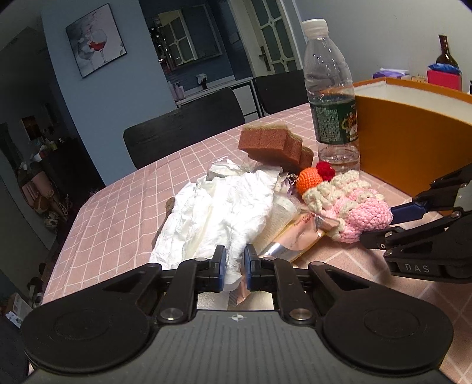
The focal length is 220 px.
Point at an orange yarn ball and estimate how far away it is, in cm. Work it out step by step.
Pixel: (309, 177)
Opposite edges: (296, 186), (318, 172)
Size in the image = sqrt((318 - 296)**2 + (186 - 172)**2) = 26 px
Actual size ~ 3.4 cm
Depth = focal length * actual size / size in the image = 220 * 3.4 / 26 = 28.8 cm
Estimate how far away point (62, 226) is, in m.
2.088
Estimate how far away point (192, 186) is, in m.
0.250
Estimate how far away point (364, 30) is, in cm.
65.1
